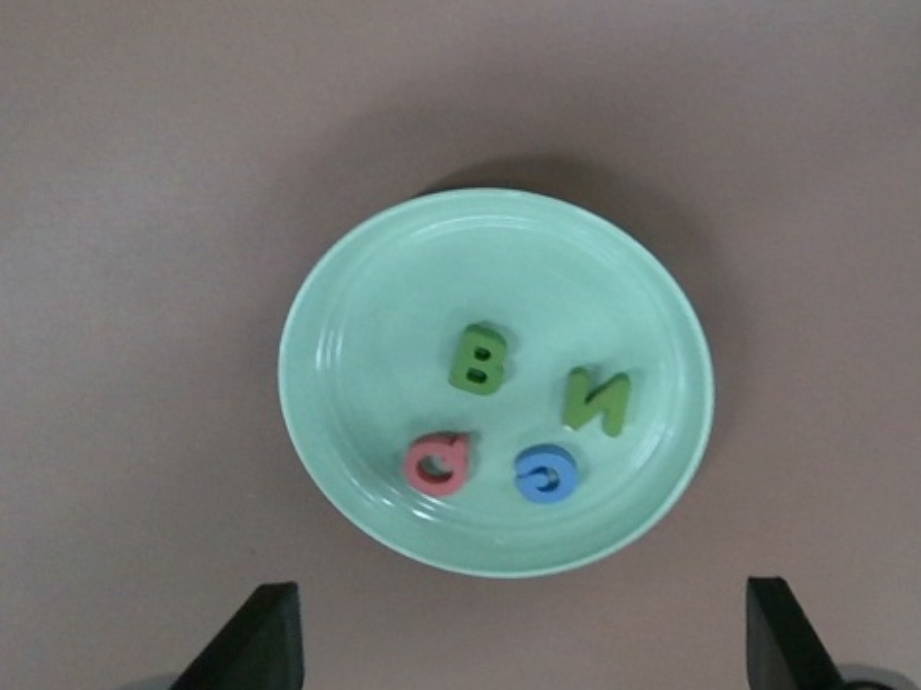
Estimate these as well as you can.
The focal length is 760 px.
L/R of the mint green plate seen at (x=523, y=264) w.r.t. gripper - Left
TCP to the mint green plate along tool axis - 18.9 centimeters
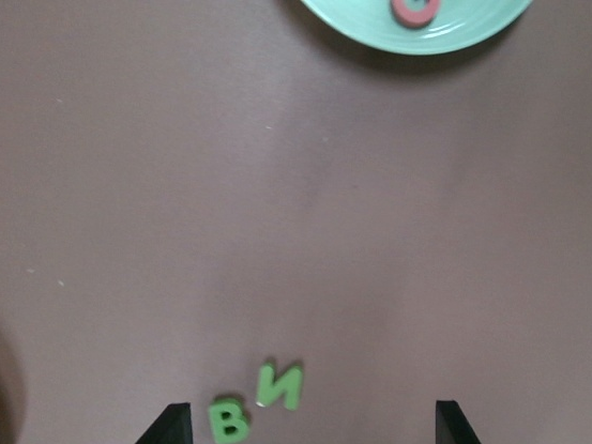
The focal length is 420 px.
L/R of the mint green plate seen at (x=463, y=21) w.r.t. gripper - Right
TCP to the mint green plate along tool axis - 13.1 centimeters
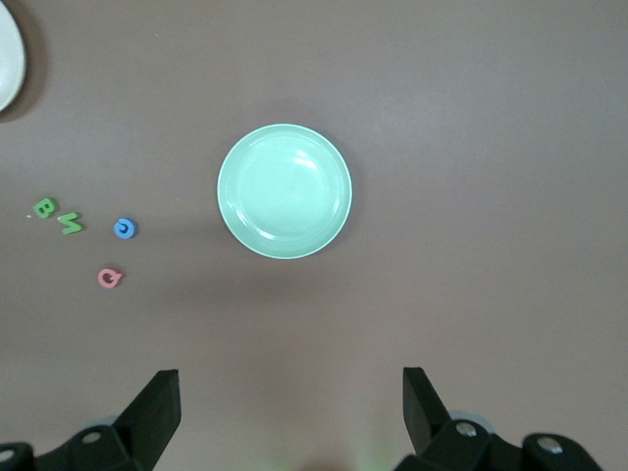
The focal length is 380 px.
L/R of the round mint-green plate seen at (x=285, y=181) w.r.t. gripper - Left
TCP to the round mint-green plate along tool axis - 42.7 centimeters
